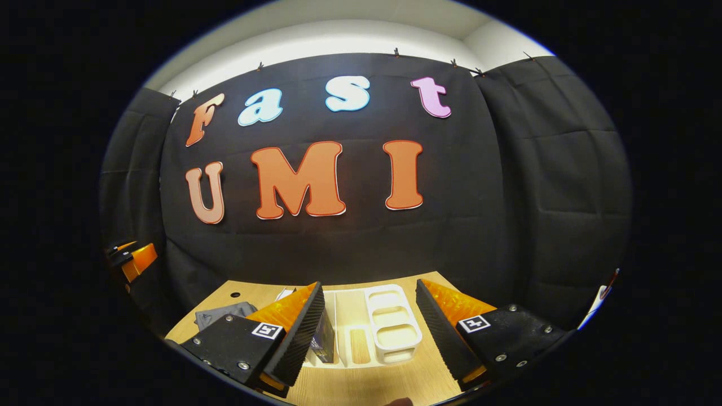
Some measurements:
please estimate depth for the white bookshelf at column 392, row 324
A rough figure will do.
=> approximately 13 inches
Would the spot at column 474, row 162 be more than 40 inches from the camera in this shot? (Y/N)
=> N
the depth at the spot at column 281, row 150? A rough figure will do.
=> approximately 25 inches
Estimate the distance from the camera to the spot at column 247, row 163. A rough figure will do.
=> approximately 25 inches
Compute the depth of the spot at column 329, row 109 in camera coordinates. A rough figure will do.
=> approximately 25 inches
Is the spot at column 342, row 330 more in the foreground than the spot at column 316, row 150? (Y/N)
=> Y
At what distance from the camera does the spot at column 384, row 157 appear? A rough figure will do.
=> approximately 27 inches
